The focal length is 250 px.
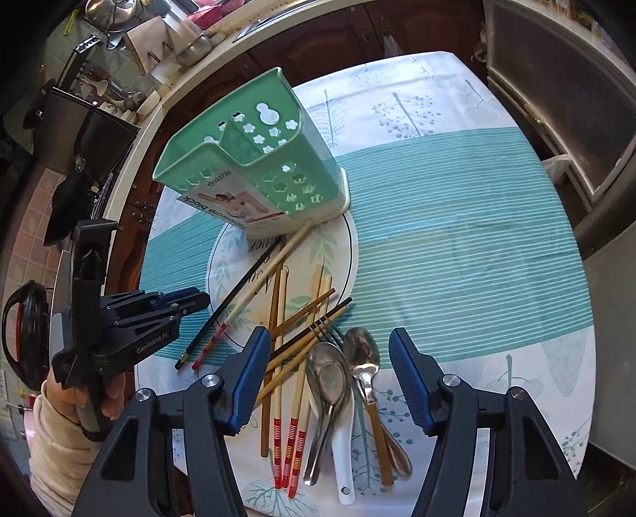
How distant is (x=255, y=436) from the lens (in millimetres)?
209

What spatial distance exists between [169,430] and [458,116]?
1.202 ft

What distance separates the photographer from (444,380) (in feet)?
0.248

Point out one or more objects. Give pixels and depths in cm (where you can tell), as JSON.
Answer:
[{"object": "spoons", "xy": [361, 348], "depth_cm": 19.1}, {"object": "worktop", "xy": [457, 247], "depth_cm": 18.7}, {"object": "green holder", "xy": [254, 159]}, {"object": "wooden chopsticks", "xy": [297, 348], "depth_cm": 21.9}]

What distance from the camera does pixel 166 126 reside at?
1.988ft

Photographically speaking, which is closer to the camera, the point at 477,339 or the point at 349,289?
the point at 477,339

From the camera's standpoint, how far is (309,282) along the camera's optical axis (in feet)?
0.765

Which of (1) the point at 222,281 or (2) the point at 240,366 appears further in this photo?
(1) the point at 222,281

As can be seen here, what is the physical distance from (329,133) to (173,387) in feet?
1.341

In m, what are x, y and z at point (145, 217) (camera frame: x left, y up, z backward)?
(0.500, 0.162, -0.536)

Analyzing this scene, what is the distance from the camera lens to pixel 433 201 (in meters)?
0.207

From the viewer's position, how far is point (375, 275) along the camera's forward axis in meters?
0.210

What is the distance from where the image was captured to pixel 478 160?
0.198 metres

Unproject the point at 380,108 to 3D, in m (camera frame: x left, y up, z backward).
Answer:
(-0.072, 0.224, -0.271)

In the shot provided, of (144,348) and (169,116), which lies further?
(169,116)

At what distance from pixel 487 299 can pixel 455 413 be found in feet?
0.455

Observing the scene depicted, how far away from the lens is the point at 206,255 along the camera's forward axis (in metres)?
0.309

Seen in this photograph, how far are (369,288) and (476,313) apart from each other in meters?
0.092
